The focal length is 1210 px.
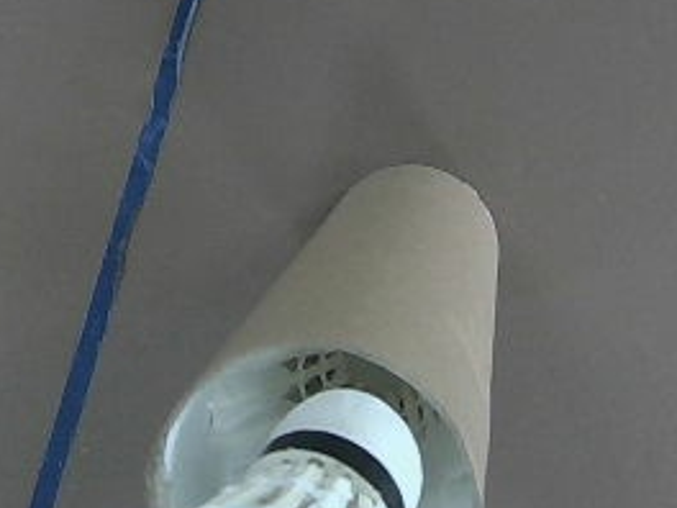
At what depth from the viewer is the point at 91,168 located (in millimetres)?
479

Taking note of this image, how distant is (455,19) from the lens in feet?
1.46

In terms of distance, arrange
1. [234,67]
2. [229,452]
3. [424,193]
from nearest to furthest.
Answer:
[229,452] < [424,193] < [234,67]

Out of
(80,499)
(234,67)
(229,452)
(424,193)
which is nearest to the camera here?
(229,452)

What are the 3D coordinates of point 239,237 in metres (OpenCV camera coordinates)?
(-0.039, -0.007, 0.476)

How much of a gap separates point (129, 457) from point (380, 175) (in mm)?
161

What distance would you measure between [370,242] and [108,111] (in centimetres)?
17.1

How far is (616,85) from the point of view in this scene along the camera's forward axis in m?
0.44

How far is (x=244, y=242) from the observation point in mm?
475

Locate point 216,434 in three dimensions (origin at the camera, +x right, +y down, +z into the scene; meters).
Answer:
(-0.026, 0.039, 0.264)

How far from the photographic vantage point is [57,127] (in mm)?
478

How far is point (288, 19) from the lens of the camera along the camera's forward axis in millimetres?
454

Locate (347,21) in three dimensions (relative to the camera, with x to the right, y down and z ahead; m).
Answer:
(0.003, -0.088, 0.451)

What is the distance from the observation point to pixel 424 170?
452 millimetres

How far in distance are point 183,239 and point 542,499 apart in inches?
6.77

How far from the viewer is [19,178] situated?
485mm

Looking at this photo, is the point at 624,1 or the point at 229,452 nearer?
the point at 229,452

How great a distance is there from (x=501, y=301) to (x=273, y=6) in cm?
14.2

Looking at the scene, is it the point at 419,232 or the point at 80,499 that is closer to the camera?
the point at 419,232

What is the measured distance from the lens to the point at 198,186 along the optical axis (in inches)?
18.65

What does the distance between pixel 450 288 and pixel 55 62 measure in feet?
0.73

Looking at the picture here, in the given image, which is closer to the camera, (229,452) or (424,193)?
(229,452)

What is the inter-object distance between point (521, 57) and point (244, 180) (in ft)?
0.38
